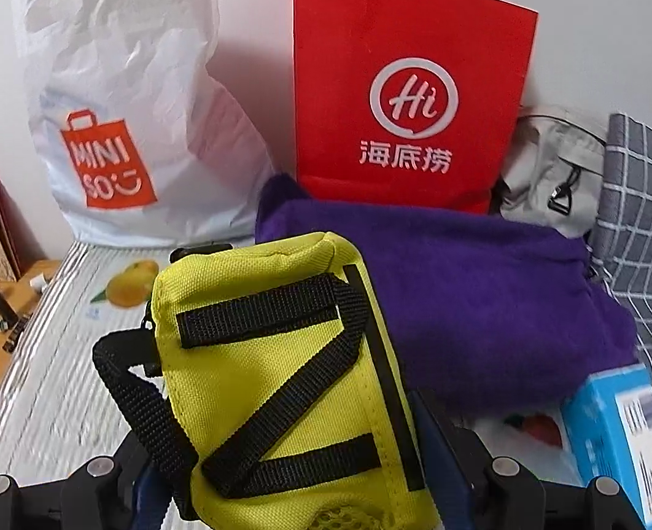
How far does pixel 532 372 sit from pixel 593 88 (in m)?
0.42

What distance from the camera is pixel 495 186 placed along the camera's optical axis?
1.445ft

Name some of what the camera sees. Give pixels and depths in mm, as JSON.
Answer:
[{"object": "white plastic bag", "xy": [124, 114], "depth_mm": 245}, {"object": "purple towel", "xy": [462, 298], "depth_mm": 360}, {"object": "red paper bag", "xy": [407, 89], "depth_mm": 324}, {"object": "yellow pouch", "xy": [290, 397], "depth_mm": 97}, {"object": "table", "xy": [63, 397], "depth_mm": 257}]

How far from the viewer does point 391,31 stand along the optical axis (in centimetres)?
28.5

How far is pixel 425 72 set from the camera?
0.31m

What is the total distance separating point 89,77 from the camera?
0.720 ft

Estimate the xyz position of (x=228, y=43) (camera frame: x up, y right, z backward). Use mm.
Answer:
(270, -112, -389)

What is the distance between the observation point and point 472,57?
0.967 feet

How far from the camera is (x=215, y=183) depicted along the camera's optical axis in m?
0.33

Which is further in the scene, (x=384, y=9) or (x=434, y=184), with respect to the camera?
(x=434, y=184)

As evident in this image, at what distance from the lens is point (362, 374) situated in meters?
0.10

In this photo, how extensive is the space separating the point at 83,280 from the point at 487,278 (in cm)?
43.8

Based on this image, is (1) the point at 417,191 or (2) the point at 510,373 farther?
(1) the point at 417,191

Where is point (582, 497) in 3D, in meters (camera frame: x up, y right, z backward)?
(-0.053, 0.062, -0.061)

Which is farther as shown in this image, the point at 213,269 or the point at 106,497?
the point at 213,269

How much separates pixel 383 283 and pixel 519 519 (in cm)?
31.5

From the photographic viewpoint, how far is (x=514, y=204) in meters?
0.44

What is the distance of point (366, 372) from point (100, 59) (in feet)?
0.91
